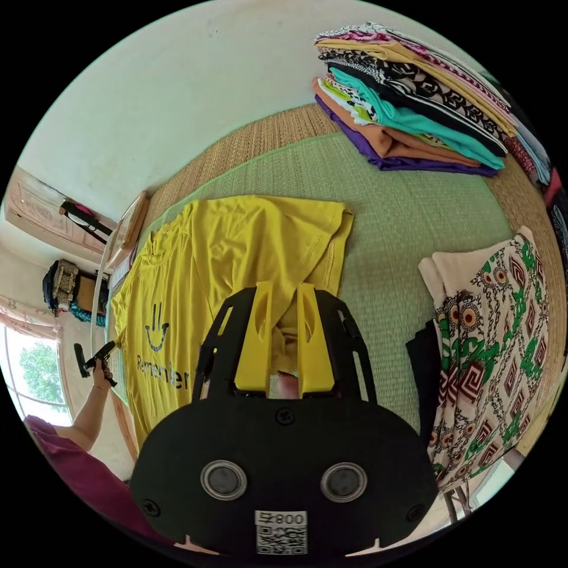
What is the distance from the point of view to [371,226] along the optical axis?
0.19m

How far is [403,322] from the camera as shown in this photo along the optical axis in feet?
0.50

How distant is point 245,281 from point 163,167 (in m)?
0.70

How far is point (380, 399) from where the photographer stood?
14.3 centimetres

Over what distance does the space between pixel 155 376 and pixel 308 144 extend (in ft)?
2.04

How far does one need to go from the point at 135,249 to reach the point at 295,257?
672mm

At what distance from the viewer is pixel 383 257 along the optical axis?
177mm

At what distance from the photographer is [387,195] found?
188 millimetres

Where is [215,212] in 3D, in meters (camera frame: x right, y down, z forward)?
(-0.143, -0.161, 0.314)

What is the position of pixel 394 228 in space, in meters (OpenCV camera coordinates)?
(0.143, -0.077, 0.177)

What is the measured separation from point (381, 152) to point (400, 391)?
312 millimetres

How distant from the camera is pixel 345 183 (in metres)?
0.22

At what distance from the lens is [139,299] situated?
395mm

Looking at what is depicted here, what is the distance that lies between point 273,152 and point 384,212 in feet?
0.90

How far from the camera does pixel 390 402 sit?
0.14 m

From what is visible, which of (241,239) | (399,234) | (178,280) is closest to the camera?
(399,234)

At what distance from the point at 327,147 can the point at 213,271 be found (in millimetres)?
323

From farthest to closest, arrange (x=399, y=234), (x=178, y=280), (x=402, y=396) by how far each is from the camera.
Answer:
(x=178, y=280)
(x=399, y=234)
(x=402, y=396)

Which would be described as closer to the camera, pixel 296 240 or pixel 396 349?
pixel 396 349

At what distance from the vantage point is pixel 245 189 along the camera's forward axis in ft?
0.99

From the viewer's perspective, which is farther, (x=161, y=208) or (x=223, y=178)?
(x=161, y=208)

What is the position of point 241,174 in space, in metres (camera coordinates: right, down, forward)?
(-0.094, -0.257, 0.317)
